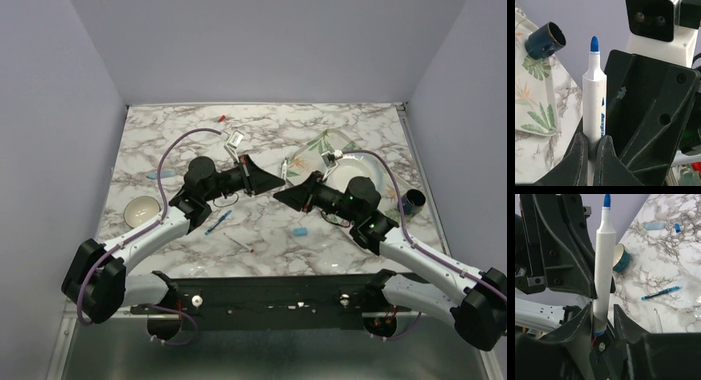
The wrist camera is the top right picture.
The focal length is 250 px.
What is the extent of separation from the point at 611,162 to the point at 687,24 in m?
0.140

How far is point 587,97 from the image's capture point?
0.409 feet

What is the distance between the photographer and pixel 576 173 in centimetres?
8.7

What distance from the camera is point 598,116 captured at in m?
0.128

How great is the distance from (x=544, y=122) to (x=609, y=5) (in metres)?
0.358

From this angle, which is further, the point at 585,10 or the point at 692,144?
the point at 585,10

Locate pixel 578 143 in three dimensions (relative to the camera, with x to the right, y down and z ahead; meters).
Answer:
(-0.015, 0.025, 0.124)

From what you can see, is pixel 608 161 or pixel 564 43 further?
pixel 564 43

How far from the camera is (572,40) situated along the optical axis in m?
0.733

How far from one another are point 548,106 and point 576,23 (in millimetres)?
269

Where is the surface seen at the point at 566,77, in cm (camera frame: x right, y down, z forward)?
(-11.6, -4.4, 70.5)

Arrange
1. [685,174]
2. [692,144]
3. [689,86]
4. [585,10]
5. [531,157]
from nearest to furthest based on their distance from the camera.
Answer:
1. [689,86]
2. [692,144]
3. [531,157]
4. [585,10]
5. [685,174]

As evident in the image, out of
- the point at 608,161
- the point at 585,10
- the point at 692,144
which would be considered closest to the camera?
the point at 608,161

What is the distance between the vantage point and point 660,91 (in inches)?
7.57

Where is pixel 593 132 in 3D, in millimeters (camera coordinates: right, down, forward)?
(-8, 21, 130)

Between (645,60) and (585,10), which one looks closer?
(645,60)

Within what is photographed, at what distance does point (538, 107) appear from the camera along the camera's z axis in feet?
1.764

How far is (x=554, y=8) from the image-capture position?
697mm

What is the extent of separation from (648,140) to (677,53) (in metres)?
0.077

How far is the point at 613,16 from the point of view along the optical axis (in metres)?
0.689

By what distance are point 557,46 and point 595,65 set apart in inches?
18.52

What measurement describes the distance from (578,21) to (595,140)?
62.3cm

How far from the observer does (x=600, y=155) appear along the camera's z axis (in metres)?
0.108
